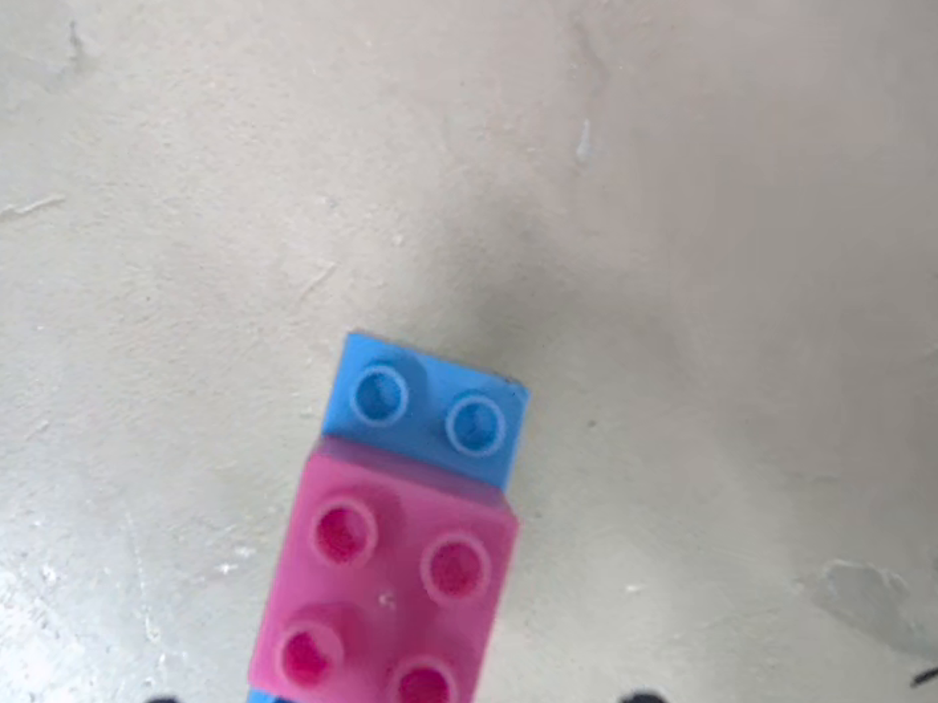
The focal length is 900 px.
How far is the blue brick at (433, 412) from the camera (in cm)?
14.5
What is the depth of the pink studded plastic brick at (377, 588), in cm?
13.0
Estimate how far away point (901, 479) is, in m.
0.21
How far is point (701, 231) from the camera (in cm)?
20.9
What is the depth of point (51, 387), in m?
0.20
